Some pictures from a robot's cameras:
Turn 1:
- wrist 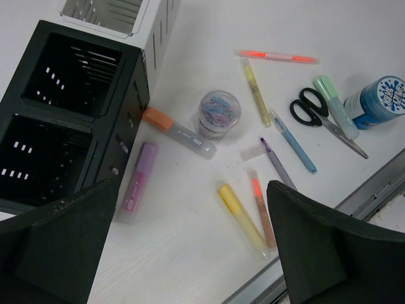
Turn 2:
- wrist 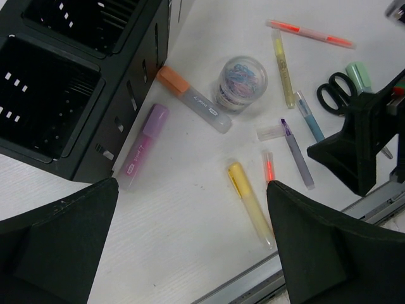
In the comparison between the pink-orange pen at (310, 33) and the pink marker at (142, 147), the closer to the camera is the pink marker.
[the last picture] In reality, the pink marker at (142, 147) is two centimetres wide.
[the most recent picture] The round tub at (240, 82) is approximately six centimetres in width.
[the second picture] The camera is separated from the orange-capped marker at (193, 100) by thirty-three centimetres.
